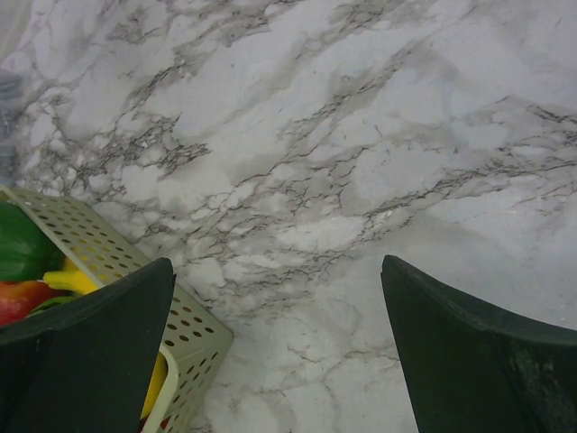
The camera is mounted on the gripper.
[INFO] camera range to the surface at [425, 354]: 0.101 m.
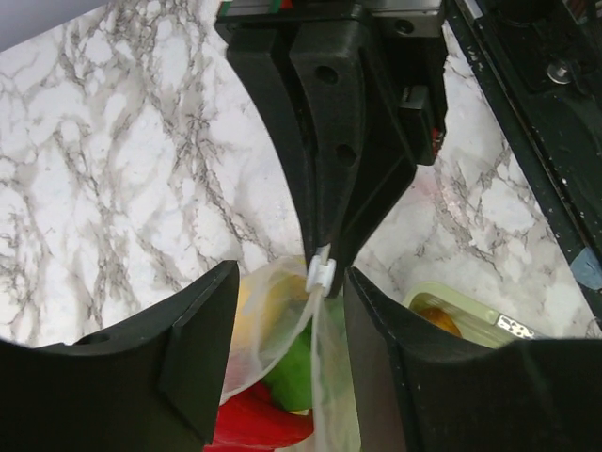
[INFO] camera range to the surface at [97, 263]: 0.444 m.
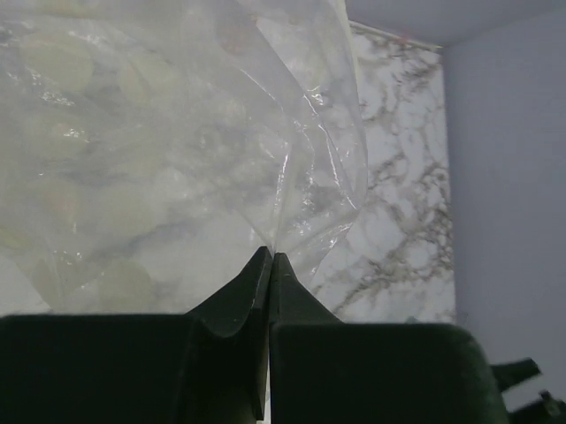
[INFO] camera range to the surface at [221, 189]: 0.356 m.
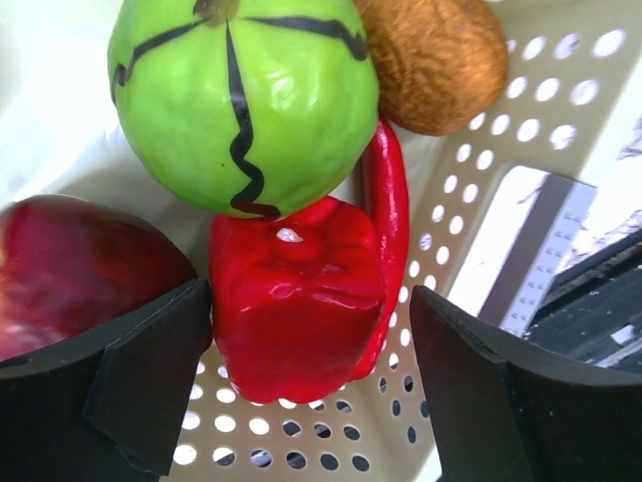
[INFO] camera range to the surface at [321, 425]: 0.186 m.
